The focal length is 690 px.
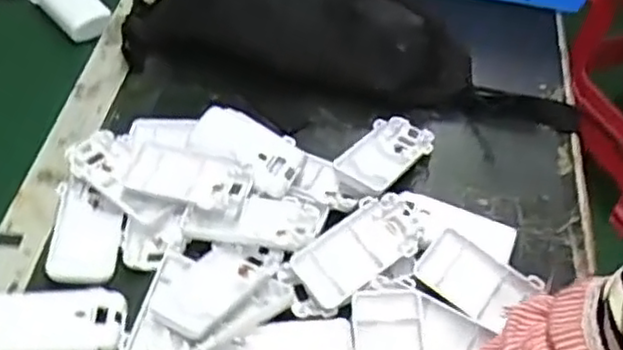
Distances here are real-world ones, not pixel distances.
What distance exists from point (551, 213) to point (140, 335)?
31.5 centimetres

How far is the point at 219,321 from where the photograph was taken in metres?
0.436

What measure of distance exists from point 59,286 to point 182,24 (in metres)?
0.244

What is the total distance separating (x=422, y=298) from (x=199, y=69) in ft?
0.996

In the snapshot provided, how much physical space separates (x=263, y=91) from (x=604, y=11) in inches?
34.85

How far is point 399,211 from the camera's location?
0.501 meters

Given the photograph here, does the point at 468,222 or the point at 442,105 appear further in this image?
the point at 442,105

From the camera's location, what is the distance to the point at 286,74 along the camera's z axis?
2.014 feet

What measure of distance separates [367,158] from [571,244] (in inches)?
6.61

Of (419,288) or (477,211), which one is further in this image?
(477,211)

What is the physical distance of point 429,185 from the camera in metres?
0.542

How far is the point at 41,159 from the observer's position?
568 mm

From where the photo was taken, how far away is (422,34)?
1.999ft

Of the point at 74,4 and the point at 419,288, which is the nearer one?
the point at 419,288

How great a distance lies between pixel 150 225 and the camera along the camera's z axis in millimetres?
505

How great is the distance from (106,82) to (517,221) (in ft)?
1.249

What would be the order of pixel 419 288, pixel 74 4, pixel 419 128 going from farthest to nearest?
pixel 74 4, pixel 419 128, pixel 419 288

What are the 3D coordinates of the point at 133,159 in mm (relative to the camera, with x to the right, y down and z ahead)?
(-138, -12, 544)

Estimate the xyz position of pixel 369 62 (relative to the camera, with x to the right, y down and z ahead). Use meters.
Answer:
(0.050, -0.097, 0.598)

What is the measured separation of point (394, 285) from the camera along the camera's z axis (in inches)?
18.33

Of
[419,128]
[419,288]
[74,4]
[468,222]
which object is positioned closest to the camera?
[419,288]

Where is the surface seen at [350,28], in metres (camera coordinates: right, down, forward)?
(0.034, -0.128, 0.603)

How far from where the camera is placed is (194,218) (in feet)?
1.633
